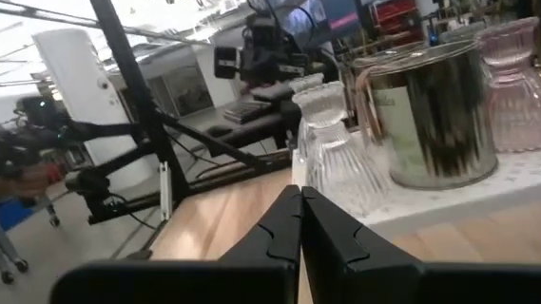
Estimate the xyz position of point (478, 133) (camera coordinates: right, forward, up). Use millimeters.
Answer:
(142, 207, 13)

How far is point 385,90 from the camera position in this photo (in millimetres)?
213

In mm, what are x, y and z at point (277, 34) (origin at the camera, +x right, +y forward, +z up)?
(13, 576, 223)

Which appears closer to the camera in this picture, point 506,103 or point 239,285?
point 239,285

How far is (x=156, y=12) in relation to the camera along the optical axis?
4.221m

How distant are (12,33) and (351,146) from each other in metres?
3.996

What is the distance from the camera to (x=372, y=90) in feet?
0.742

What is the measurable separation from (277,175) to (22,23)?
358.1cm

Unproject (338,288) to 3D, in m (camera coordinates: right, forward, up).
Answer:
(0.014, 0.064, -0.028)

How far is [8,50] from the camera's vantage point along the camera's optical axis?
10.109 ft

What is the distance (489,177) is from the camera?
209 millimetres

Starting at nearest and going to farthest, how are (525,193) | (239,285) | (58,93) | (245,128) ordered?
1. (239,285)
2. (525,193)
3. (245,128)
4. (58,93)

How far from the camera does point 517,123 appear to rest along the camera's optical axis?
0.728 ft

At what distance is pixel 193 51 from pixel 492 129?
15.280 ft

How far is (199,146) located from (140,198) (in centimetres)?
26.6

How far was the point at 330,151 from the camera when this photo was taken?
0.248m

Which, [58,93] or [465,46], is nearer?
[465,46]

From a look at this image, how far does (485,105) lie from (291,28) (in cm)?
117.7

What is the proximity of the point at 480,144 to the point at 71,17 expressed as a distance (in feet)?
12.501

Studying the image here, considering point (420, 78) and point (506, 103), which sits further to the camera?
point (506, 103)

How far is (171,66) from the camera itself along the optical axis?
14.631ft

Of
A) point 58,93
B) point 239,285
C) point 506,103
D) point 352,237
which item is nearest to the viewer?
point 239,285

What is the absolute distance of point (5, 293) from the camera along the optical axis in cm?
251.9
